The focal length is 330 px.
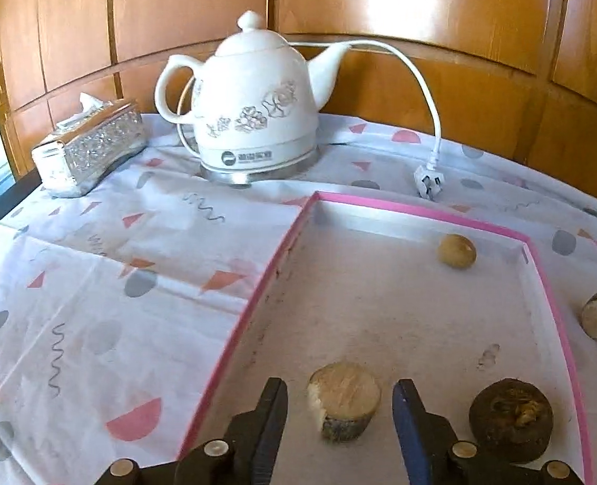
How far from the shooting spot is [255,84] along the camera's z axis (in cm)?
30.3

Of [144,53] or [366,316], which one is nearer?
[366,316]

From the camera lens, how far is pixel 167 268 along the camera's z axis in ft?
0.810

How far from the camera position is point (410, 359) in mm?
169

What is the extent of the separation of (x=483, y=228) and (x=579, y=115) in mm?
295

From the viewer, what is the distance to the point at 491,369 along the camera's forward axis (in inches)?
6.21

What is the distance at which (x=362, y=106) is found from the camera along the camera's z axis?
17.24 inches

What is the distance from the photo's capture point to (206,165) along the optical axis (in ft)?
1.231

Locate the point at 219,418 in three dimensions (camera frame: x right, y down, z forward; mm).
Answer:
(-41, 83, 138)

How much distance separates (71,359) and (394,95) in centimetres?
47.0

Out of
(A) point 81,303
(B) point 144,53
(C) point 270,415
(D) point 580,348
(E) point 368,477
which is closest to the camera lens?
(C) point 270,415

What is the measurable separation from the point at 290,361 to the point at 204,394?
0.191ft

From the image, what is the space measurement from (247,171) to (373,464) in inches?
12.22

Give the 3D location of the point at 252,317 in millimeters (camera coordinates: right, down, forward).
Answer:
(-26, 40, 172)

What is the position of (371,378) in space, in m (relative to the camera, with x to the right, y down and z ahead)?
(0.033, 0.062, 0.135)

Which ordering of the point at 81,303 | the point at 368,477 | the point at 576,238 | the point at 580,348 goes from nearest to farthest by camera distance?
the point at 368,477, the point at 580,348, the point at 81,303, the point at 576,238

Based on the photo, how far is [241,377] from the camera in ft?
0.527

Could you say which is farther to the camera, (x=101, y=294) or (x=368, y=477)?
(x=101, y=294)

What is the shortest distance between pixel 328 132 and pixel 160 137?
295 millimetres

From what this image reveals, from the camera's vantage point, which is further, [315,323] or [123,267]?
[123,267]

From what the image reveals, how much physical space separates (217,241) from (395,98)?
32.0 cm

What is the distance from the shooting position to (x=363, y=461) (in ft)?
0.407

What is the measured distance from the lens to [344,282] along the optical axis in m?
0.220
